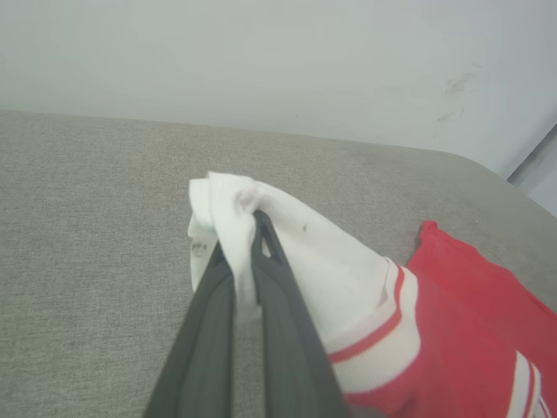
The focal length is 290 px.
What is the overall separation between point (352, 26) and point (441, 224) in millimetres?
445

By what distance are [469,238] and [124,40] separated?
61.2cm

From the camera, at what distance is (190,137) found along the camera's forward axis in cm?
38.0

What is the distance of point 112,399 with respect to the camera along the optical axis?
15.1 cm

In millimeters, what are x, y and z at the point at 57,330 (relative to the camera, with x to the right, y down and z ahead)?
(-135, 75, 165)

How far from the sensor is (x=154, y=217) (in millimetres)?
247

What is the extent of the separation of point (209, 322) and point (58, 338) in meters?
0.163

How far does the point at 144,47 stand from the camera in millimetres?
483

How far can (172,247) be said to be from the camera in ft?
0.756

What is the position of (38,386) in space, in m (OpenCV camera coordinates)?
(-0.130, 0.097, 0.143)

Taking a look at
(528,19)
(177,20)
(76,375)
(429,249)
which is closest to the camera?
(76,375)

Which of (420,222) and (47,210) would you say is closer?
(47,210)

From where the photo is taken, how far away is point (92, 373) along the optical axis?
156 mm

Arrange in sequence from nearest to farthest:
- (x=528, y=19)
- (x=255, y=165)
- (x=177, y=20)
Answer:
(x=255, y=165), (x=177, y=20), (x=528, y=19)

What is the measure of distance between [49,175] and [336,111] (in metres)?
0.602

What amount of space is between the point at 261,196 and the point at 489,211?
46.2cm

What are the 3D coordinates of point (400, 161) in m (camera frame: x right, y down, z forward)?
(0.205, -0.082, 0.491)

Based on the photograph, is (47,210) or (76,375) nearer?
(76,375)

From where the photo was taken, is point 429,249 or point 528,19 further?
point 528,19

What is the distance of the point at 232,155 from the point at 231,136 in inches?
2.38

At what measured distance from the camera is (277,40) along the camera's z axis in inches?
21.41

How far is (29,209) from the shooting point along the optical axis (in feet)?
0.721

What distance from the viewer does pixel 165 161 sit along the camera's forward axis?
318 mm
